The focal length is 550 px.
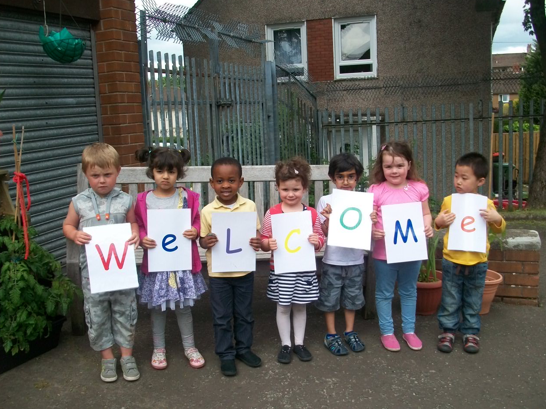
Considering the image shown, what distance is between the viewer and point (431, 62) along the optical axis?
13.9 m

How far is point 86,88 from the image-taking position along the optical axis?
572 centimetres

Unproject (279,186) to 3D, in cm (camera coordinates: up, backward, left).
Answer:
(11, -357, -4)

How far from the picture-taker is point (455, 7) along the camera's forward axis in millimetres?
13673

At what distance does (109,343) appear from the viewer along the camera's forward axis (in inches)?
135

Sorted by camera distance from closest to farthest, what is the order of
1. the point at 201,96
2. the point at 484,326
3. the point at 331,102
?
the point at 484,326 → the point at 201,96 → the point at 331,102

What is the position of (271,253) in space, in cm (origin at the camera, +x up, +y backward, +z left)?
(-32, -362, 1)

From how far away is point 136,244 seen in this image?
3.37 metres

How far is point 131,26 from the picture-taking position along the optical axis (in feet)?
19.5

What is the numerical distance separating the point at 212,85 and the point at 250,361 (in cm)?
445

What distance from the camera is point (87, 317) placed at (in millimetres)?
3403

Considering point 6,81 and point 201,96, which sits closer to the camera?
point 6,81

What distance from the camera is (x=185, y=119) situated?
6660 mm

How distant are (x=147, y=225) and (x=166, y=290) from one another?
1.38ft

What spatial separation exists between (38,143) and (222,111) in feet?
9.34

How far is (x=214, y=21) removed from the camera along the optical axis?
797cm

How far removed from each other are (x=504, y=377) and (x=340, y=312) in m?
1.44

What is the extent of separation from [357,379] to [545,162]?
667 centimetres

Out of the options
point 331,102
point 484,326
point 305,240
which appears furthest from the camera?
point 331,102

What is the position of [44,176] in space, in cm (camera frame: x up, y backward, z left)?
(26, -519, 216)

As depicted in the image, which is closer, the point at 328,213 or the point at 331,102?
the point at 328,213

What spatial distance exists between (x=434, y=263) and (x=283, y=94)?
199 inches
